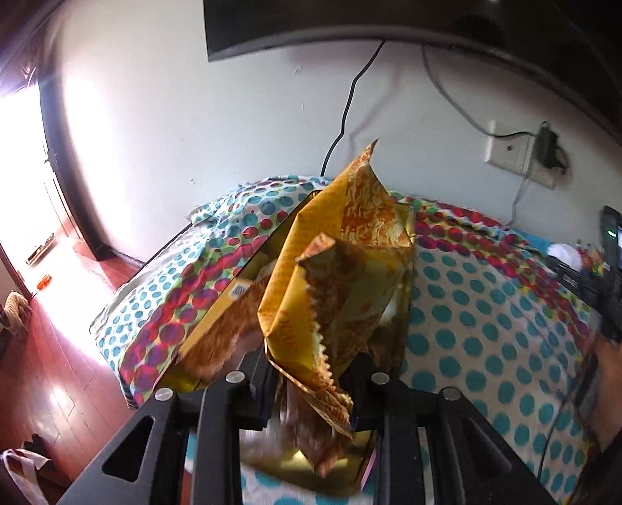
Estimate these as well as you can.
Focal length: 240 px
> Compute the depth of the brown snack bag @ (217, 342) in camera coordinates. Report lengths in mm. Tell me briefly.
Roughly 152 mm.
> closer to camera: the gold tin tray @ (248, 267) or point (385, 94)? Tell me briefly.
Should be the gold tin tray @ (248, 267).
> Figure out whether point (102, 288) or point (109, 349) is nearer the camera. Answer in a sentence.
Point (109, 349) is nearer.
